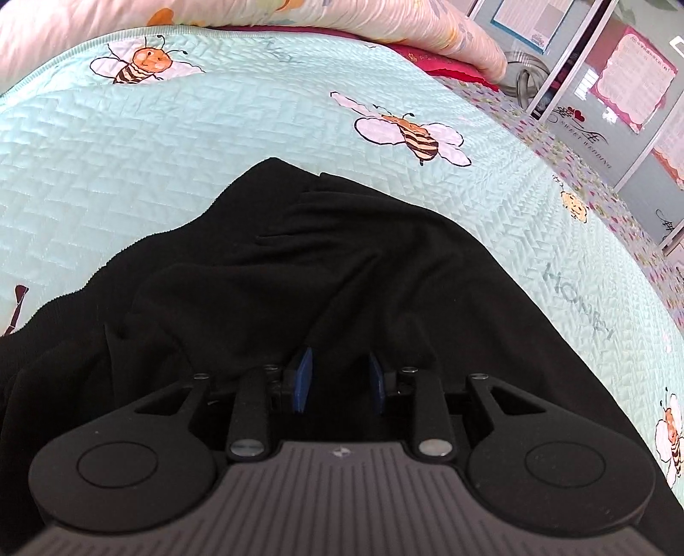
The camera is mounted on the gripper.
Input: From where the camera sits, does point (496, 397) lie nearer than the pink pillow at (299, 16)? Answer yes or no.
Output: yes
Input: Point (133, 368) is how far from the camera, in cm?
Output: 10.2 cm
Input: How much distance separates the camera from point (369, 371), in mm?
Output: 136 mm
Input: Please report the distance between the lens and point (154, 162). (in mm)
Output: 191 mm
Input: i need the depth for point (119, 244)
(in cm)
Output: 14.7 cm
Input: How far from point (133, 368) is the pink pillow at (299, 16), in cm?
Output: 53.0 cm
